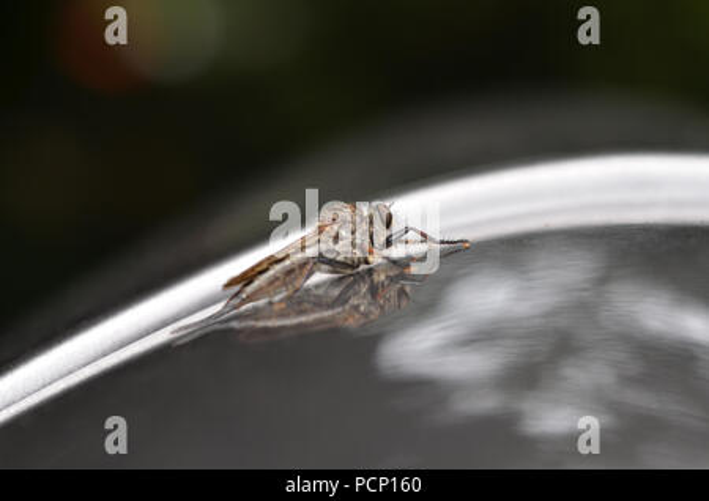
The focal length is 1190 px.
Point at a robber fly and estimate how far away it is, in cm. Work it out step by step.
Location: (322, 256)
Edges: (177, 331), (464, 240)
Apparent span = sqrt((464 - 177)**2 + (331 - 240)**2) = 301 px
True span ~ 2.5 cm
Depth = focal length * true span / apparent span = 1190 * 2.5 / 301 = 9.9 cm
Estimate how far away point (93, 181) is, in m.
0.105
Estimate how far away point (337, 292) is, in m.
0.097
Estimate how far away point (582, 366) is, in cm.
8.5
